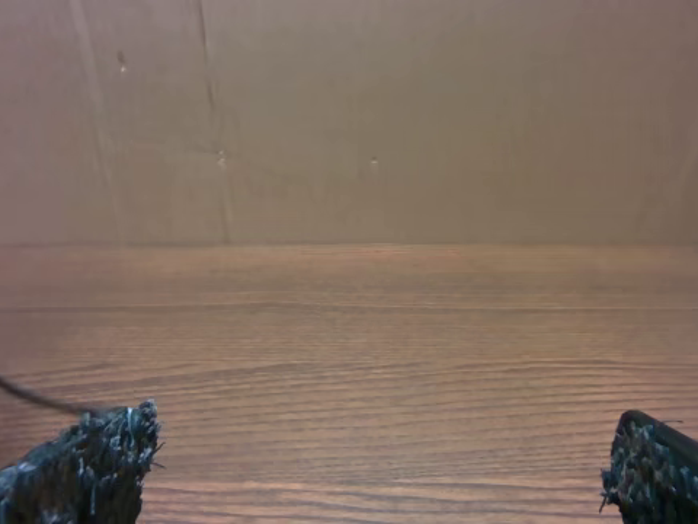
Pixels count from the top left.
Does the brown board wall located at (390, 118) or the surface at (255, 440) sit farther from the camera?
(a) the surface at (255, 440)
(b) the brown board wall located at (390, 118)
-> (b)
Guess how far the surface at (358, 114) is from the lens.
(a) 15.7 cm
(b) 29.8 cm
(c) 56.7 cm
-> (c)
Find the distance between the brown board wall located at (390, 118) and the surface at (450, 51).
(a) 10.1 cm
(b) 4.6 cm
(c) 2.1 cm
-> (a)
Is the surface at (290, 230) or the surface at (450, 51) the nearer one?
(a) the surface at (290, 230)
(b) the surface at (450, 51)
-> (b)
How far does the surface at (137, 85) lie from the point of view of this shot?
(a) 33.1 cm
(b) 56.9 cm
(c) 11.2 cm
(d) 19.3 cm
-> (b)
